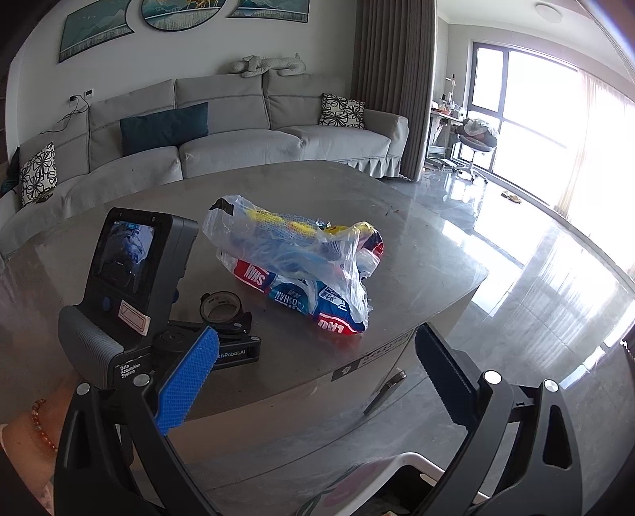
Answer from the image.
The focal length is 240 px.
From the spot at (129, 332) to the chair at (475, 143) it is 339.6 cm.
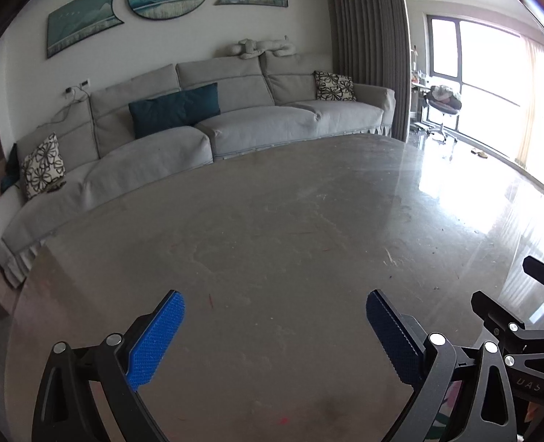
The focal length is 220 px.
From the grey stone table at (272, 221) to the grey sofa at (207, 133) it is 105.1 cm.
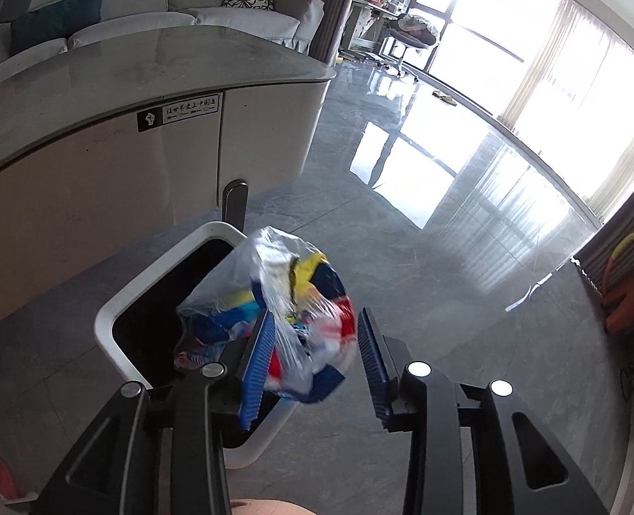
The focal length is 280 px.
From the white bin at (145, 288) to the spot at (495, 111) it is 389.0 cm.
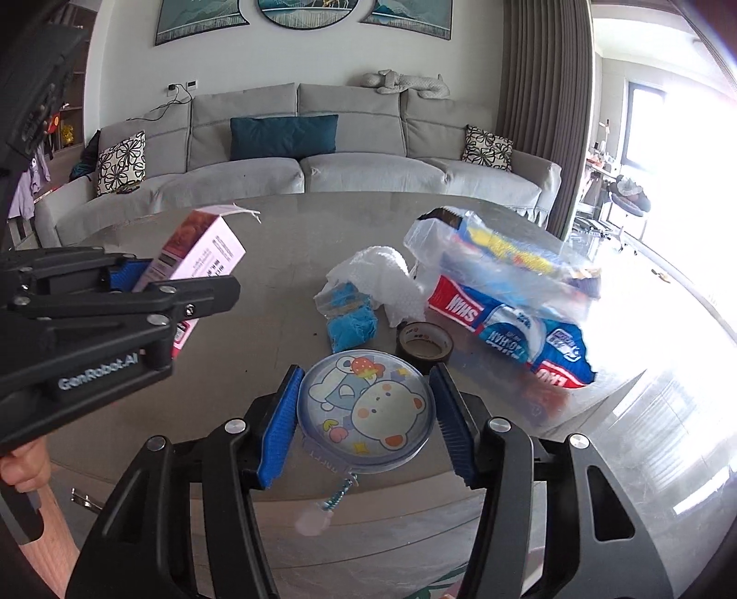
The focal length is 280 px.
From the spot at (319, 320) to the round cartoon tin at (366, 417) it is 19.0 cm.
